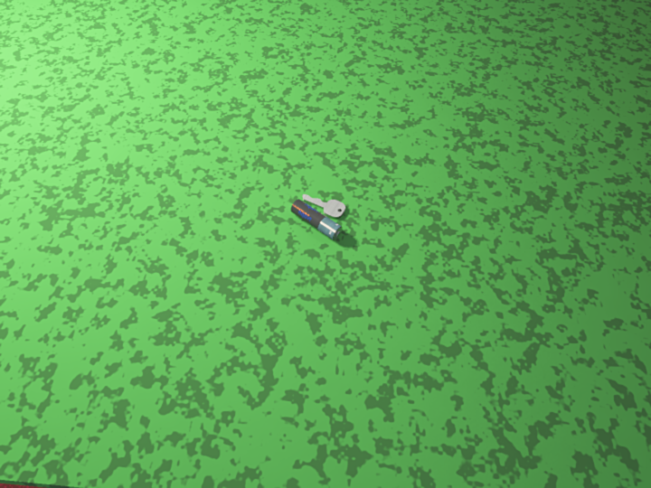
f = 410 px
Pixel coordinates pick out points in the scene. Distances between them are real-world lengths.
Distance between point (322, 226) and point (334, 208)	30 mm
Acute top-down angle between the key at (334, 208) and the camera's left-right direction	28 deg
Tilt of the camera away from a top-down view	32 deg
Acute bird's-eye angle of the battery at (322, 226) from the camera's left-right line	39 deg
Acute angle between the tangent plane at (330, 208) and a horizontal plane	1 deg
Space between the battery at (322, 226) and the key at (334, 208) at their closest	6 mm
